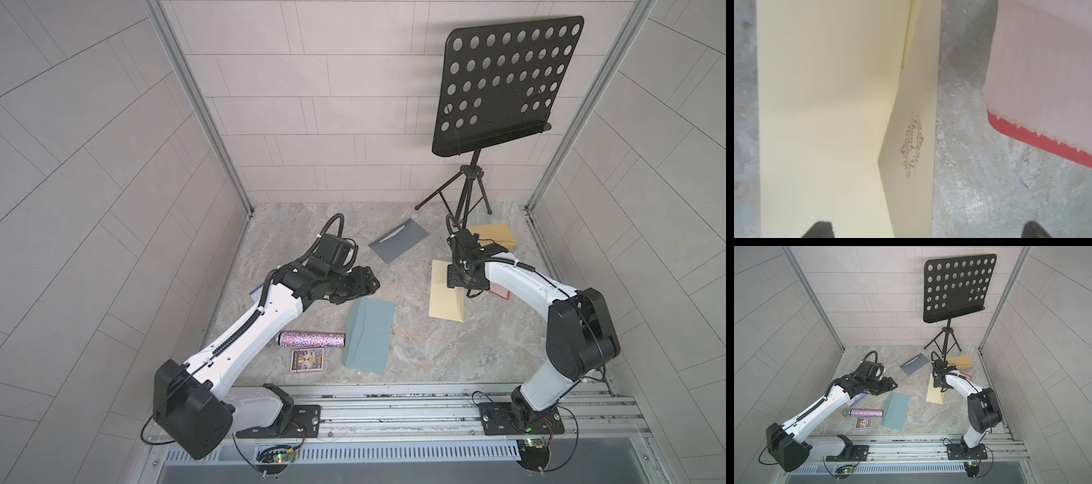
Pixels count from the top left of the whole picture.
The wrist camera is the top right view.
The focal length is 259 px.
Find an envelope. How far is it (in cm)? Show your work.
Location: (829, 88)
Endpoints: (758, 114), (935, 122)
Span in pixels = √((935 - 758)² + (122 - 114)²) = 177 px
Physical span ≈ 11.2 cm
Distance = focal length · physical span / span in pixels = 259 · 11.2 / 177 = 16.4 cm
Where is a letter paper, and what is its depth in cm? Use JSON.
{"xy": [1074, 32], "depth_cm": 17.6}
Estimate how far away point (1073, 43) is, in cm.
17.6
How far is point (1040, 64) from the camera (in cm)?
17.5
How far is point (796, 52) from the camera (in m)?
0.16
